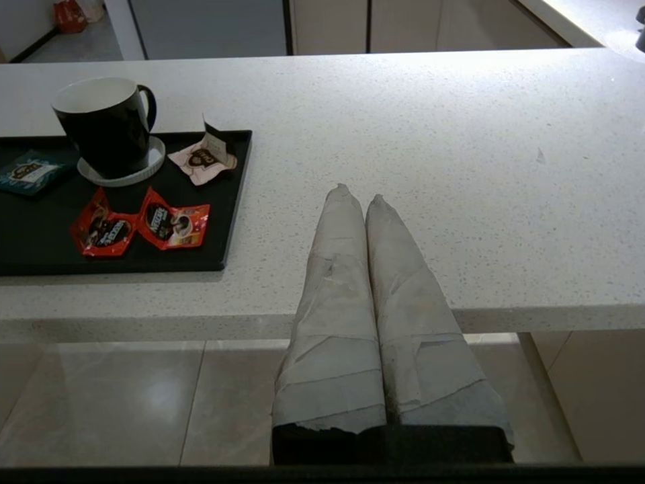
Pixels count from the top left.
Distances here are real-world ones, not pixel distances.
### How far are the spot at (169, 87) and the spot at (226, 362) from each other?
32.9 inches

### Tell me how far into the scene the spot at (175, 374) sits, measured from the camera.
48.5 inches

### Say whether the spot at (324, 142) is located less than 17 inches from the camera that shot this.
No

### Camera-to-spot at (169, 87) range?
25.7 inches

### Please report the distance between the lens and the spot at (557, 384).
43.9 inches

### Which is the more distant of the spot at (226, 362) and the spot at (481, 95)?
The spot at (226, 362)

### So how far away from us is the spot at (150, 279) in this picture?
15.3 inches

